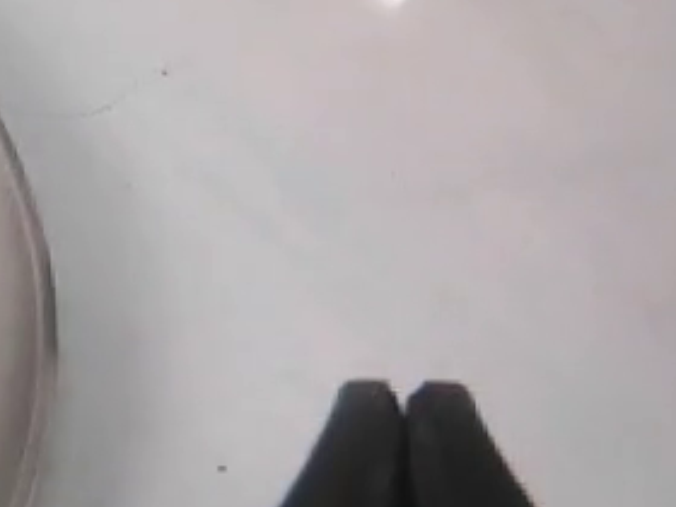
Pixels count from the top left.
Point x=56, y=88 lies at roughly 12.1 inches from the camera.
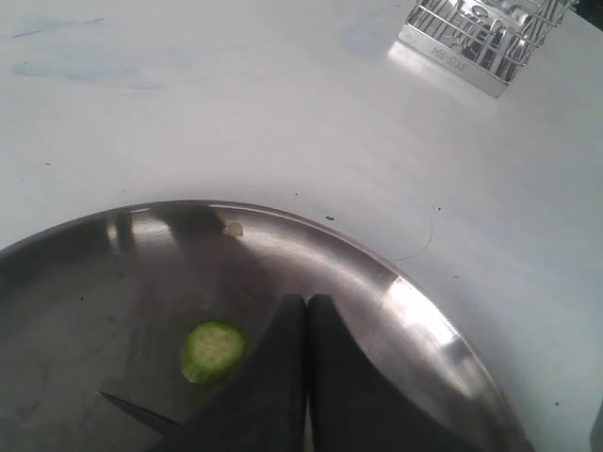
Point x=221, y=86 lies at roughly 11.8 inches from the camera.
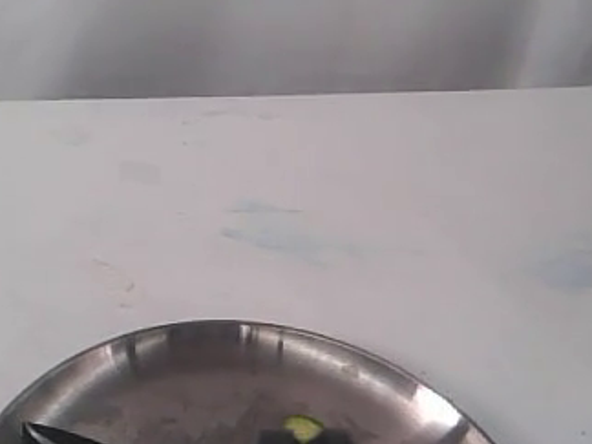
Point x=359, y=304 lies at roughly 21.6 inches from the camera.
